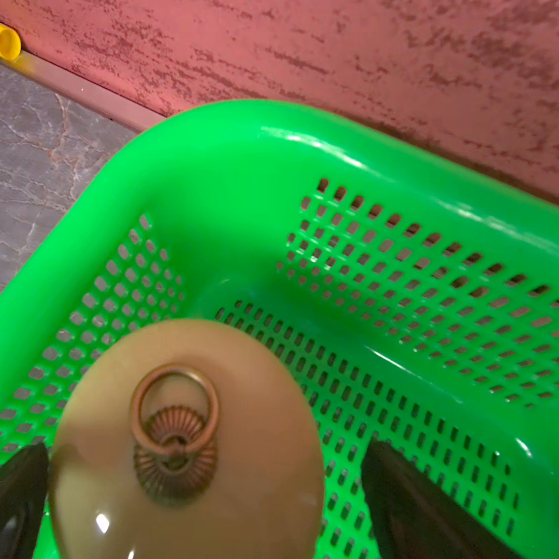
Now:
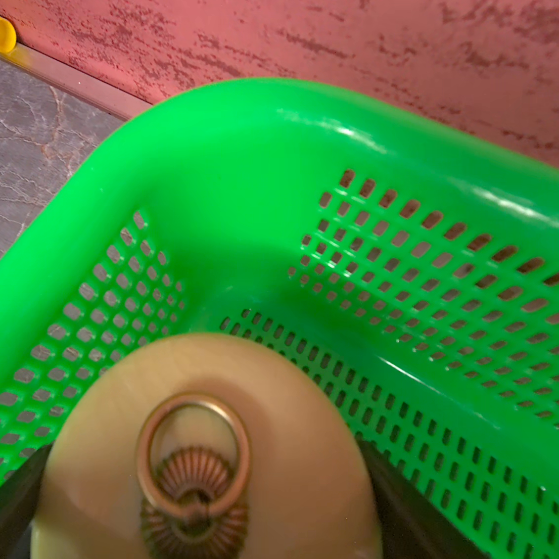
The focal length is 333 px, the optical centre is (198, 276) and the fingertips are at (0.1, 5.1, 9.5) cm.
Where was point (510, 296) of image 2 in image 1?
[459, 285]
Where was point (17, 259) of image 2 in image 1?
[45, 259]
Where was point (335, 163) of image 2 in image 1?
[313, 172]
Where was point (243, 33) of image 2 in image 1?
[235, 49]
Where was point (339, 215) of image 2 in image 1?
[317, 217]
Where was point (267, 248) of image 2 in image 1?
[257, 245]
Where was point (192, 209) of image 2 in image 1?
[190, 212]
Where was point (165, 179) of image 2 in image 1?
[168, 187]
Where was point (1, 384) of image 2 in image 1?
[32, 361]
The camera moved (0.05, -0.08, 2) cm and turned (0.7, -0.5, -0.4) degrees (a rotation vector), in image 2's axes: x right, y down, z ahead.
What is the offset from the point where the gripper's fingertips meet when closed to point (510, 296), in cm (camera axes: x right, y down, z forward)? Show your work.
In image 1: (459, 285)
Lens distortion: small
Corrected for the turn = (459, 285) rotated by (-0.7, 0.5, 0.4) degrees = (464, 291)
Disparity in x = 464 - 510 = -46 px
Pixels from centre = 464 - 198 = 266 px
Depth = (focal length · move right - pixels from centre · move ahead) / disparity = (333 · 0.05 - 266 · 2) / (-46) = (16.65 - 532) / (-46) = -515.35 / (-46) = 11.2 cm
Right of the camera = (x - centre x) · depth / focal length = (510 - 198) · 11.2 / 333 = 10.5 cm
Down from the camera = (y - centre y) · depth / focal length = (296 - 276) · 11.2 / 333 = 0.7 cm
From the fingertips = (right, down, depth) - fingertips = (10.5, 0.7, 11.2) - (0.1, 5.1, 9.5) = (10.4, -4.4, 1.7) cm
Between the fingers? no
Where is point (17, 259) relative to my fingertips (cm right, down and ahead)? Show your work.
In image 1: (45, 259)
Lens distortion: small
Corrected for the turn = (45, 259) rotated by (-0.7, 0.5, 0.4) degrees = (49, 262)
Disparity in x = 49 - 17 = 32 px
Pixels from centre = 49 - 198 = -149 px
Depth = (focal length · move right - pixels from centre · move ahead) / disparity = (333 · 0.05 - (-149) · 2) / 32 = (16.65 - (-298)) / 32 = 314.65 / 32 = 9.8 cm
Right of the camera = (x - centre x) · depth / focal length = (17 - 198) · 9.8 / 333 = -5.3 cm
Down from the camera = (y - centre y) · depth / focal length = (259 - 276) · 9.8 / 333 = -0.5 cm
From the fingertips = (right, down, depth) - fingertips = (-5.3, -0.5, 9.8) - (0.1, 5.1, 9.5) = (-5.4, -5.6, 0.3) cm
Between the fingers? no
